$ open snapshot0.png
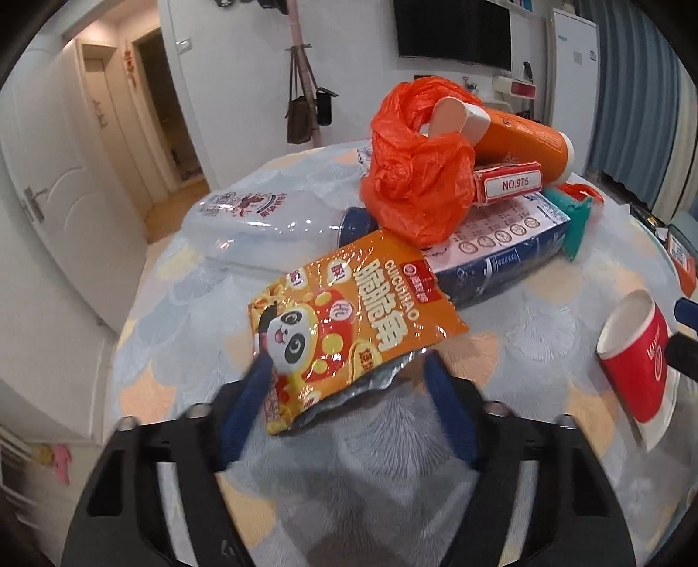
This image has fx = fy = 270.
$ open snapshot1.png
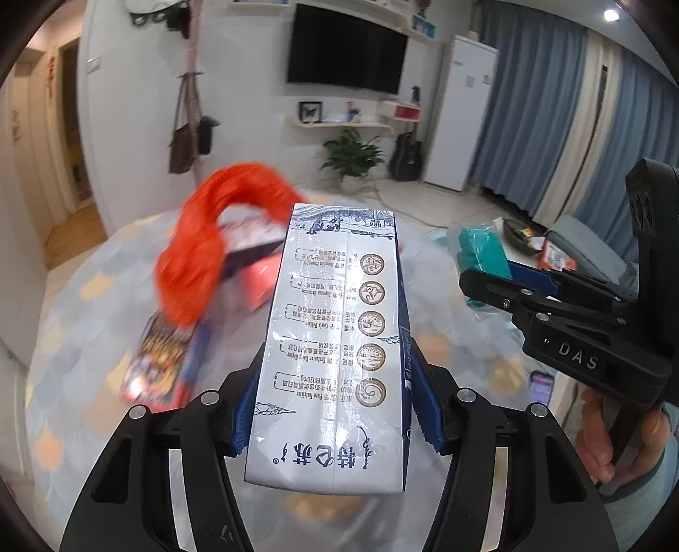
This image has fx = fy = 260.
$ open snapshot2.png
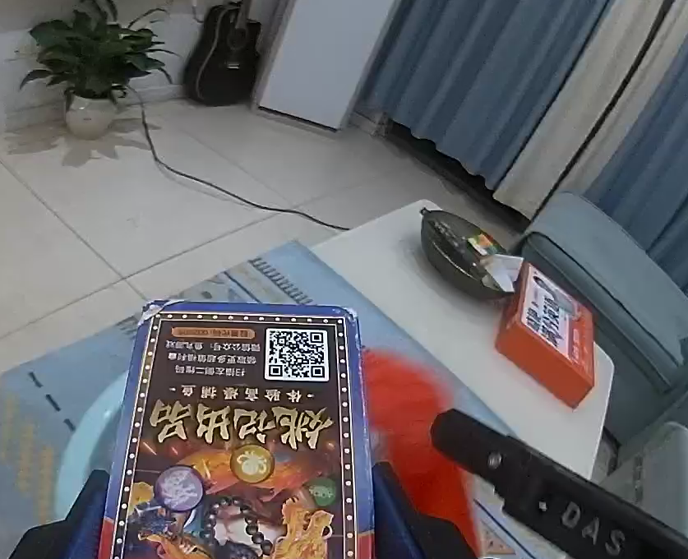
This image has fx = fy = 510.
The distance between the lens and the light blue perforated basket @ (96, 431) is 9.4 in.
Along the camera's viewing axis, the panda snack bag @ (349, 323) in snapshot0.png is 4.7 in out.
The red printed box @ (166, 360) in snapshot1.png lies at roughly 6.4 in from the camera.
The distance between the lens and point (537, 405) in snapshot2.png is 34.6 in.
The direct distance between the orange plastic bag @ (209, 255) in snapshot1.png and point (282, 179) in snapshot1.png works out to 5.0 in.
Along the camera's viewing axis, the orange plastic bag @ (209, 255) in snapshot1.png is 6.9 in out.
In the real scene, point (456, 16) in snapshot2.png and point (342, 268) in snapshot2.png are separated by 77.5 in, point to point.
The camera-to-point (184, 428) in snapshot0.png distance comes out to 2.4 in.
